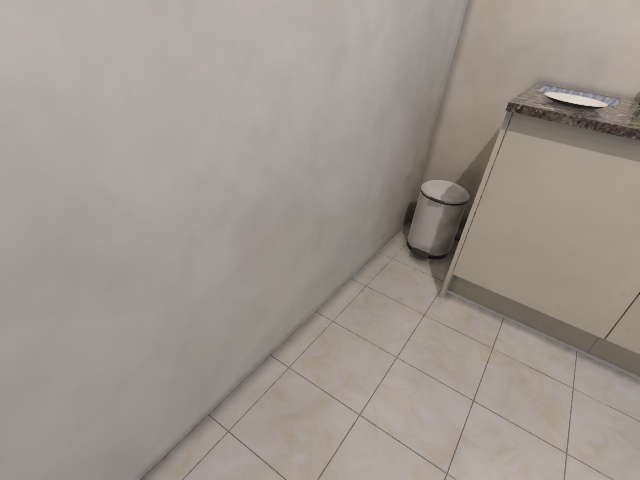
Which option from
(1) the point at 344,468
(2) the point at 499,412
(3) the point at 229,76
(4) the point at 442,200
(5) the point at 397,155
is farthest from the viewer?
(4) the point at 442,200

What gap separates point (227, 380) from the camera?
1197mm

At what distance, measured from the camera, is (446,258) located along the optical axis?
2054 millimetres

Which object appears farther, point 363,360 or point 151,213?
point 363,360

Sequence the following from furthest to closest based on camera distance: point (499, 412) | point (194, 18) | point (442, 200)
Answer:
point (442, 200) > point (499, 412) > point (194, 18)

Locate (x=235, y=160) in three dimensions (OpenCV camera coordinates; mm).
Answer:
(-192, -181, 840)

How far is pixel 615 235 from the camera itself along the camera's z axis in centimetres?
126.1

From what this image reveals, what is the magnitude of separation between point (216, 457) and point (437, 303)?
112.8 cm

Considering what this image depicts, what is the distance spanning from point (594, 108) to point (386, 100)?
27.16 inches

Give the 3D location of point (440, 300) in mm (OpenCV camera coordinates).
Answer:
(572, 287, 1751)

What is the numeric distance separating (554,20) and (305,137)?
132.7 cm

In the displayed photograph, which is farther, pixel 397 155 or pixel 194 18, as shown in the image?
pixel 397 155

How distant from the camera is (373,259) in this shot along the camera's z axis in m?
1.977

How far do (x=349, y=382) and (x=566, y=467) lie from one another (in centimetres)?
71.2

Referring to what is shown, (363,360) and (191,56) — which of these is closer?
(191,56)

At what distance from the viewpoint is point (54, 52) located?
19.04 inches

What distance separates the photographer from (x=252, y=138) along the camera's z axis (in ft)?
2.818

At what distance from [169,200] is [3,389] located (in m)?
0.408

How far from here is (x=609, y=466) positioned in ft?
3.820

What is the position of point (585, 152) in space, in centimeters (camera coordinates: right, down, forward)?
(87.3, -28.8, 121.3)

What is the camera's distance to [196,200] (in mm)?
788

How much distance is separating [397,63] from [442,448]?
1.315 m

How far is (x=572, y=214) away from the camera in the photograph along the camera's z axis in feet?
4.292
